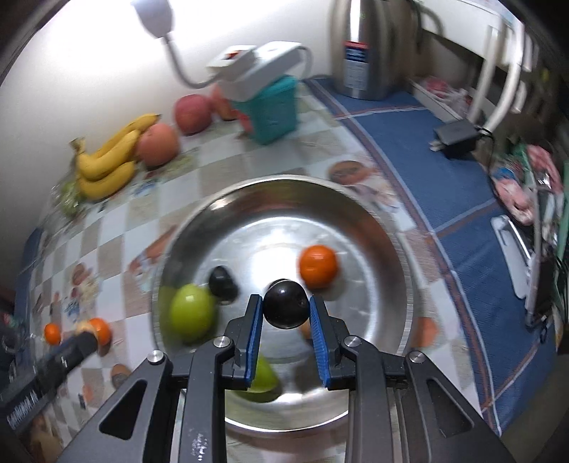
I'd like to know which is nearer the camera: point (x=397, y=247) or point (x=346, y=276). Answer: Point (x=397, y=247)
Between point (x=276, y=298) and point (x=291, y=77), what's the distance? Give it in m. Answer: 0.263 meters
I'd like to know the distance between point (x=346, y=276) and point (x=397, y=247). Give it in m. Answer: 0.054 meters
Is it the case that point (x=251, y=58) is closer to the camera than point (x=227, y=184)? Answer: Yes
